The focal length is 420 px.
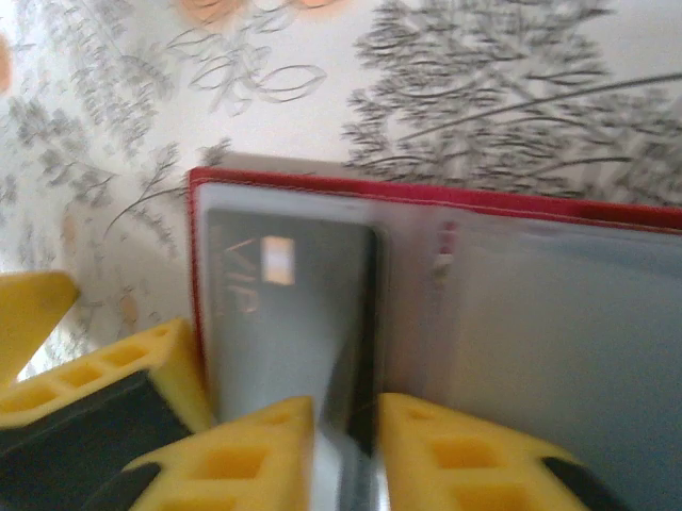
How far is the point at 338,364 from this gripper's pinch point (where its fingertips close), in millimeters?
13

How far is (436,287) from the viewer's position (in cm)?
8.5

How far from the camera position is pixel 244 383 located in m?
0.122

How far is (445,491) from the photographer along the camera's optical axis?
58 mm

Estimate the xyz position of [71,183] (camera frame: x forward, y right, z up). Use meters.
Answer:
(0.184, -0.122, 0.032)

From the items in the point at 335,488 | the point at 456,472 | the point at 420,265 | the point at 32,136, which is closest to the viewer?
the point at 456,472

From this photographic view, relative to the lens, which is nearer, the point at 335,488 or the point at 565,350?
the point at 565,350

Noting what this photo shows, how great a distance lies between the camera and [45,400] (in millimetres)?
95

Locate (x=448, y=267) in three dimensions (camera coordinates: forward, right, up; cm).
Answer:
(8.3, 2.1, -0.2)

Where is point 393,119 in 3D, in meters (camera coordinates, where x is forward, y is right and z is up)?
(0.088, 0.011, 0.029)

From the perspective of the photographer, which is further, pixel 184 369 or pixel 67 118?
pixel 67 118

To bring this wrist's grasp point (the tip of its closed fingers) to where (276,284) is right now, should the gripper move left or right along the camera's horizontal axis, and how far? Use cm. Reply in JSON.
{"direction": "left", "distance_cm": 1.9}

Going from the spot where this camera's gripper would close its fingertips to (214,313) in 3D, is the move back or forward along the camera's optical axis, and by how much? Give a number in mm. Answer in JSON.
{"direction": "forward", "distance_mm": 33}

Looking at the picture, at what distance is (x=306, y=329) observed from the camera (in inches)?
4.19

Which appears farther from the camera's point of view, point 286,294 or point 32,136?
point 32,136

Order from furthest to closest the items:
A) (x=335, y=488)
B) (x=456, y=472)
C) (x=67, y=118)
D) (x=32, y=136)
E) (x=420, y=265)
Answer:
(x=32, y=136)
(x=67, y=118)
(x=335, y=488)
(x=420, y=265)
(x=456, y=472)

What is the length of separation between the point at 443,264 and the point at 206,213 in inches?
2.88

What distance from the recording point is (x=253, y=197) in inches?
4.35

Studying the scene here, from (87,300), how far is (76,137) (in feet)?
0.239

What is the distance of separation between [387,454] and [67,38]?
0.197m

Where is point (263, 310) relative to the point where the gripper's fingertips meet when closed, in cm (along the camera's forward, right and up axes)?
(2.1, -2.3, 2.1)

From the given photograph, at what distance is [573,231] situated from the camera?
0.069 metres

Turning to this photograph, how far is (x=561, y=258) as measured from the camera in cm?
7.1

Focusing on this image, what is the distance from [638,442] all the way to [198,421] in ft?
0.324

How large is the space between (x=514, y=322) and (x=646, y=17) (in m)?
0.052

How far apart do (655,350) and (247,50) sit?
112 millimetres

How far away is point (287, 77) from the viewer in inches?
4.07
